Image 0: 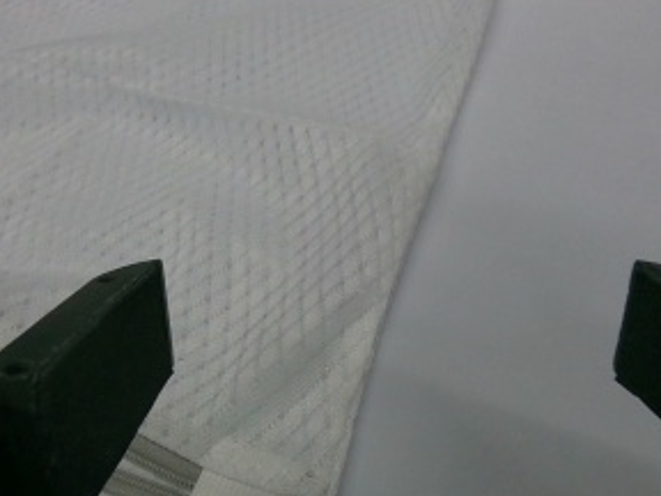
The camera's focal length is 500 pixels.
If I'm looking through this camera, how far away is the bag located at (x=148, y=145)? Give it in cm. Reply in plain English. Around 19.6cm.
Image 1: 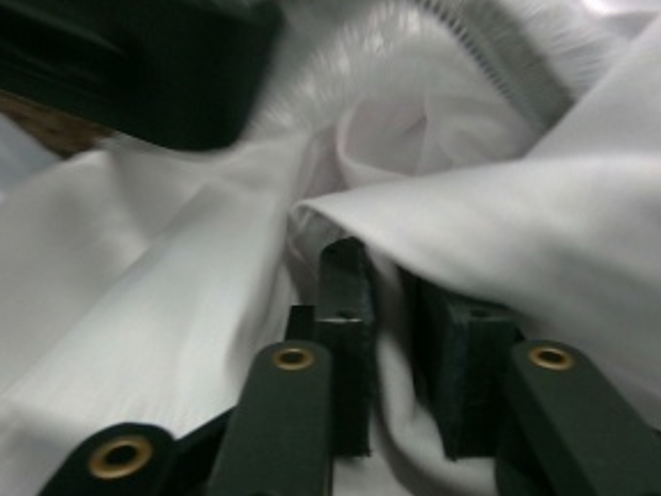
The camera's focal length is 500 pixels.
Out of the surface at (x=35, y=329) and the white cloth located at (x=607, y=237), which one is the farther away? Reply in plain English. The farther one is the surface at (x=35, y=329).
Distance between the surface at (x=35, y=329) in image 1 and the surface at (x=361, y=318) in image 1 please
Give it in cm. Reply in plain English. My estimate is 15.2cm.
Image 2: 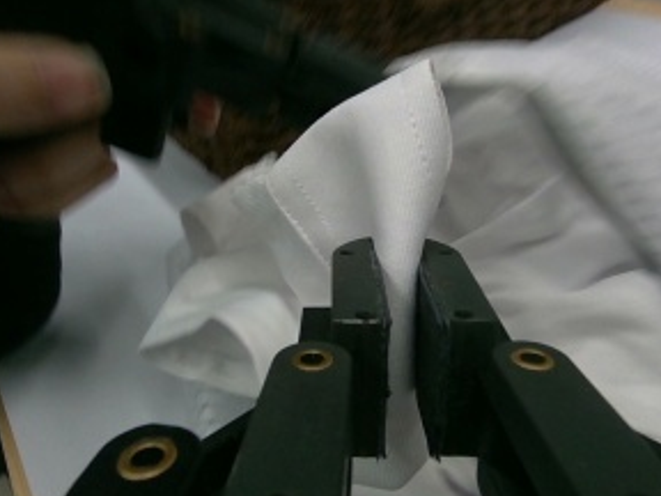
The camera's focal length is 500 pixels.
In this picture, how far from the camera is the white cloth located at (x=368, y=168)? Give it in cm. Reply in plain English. It's about 11.7cm away.
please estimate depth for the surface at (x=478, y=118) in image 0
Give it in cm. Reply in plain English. 20.1cm.
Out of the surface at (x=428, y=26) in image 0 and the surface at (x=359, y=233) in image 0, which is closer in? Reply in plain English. The surface at (x=359, y=233) in image 0 is closest.
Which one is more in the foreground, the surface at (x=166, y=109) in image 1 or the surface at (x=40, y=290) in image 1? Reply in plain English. The surface at (x=166, y=109) in image 1 is the nearer one.
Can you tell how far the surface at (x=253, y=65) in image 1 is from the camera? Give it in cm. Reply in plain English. It's about 6.5cm away.
